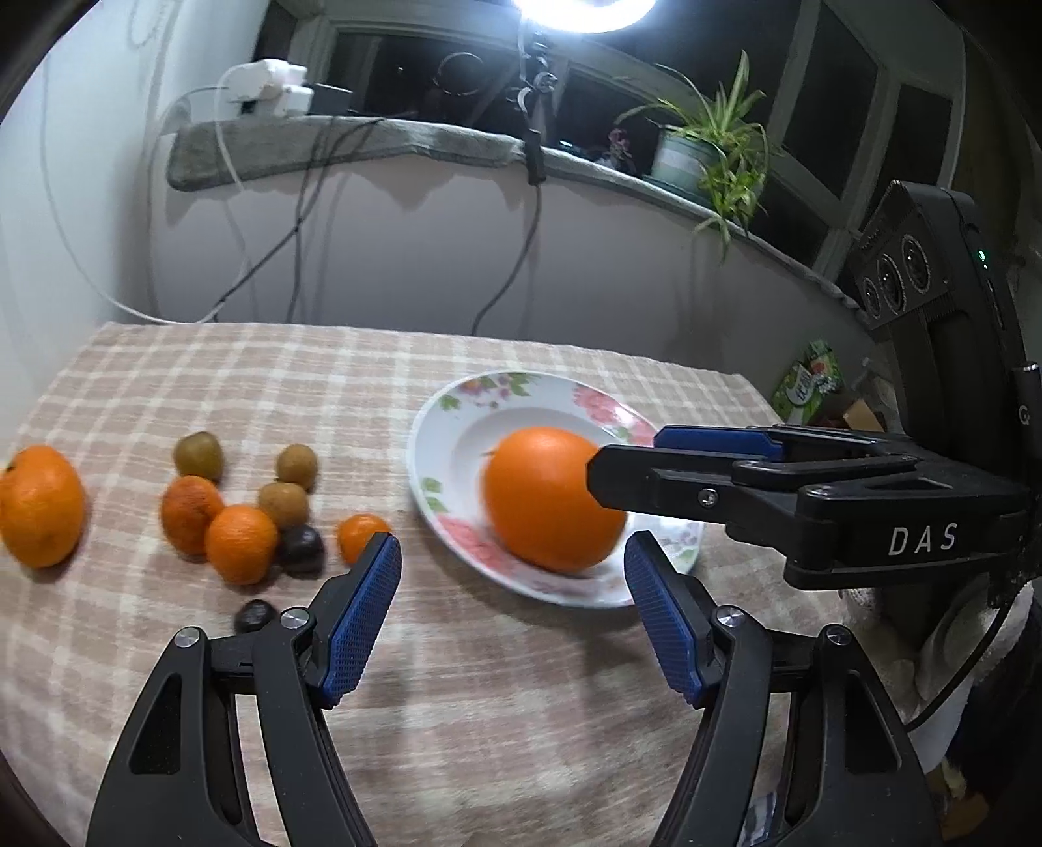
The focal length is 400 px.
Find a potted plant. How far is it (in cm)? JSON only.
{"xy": [714, 174], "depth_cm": 39.9}
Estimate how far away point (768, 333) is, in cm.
68.1
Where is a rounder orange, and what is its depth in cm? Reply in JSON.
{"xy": [240, 536], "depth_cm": 14.0}
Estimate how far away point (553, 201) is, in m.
0.439
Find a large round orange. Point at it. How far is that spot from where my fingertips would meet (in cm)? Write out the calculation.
Where the fingertips would meet: at (513, 537), depth ≈ 13.1 cm
Large round orange: at (544, 516), depth ≈ 16.9 cm
Ahead = object depth - fingertip depth = 16.9 - 13.1 = 3.8 cm
Right of the fingertips ≈ 1.3 cm
Down from the fingertips ≈ 0.1 cm
Distance = √(ahead² + right² + down²) = √(3.8² + 1.3² + 0.1²) = 4.0 cm
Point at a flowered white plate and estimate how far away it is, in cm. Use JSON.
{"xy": [457, 427], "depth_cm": 24.3}
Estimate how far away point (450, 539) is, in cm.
17.1
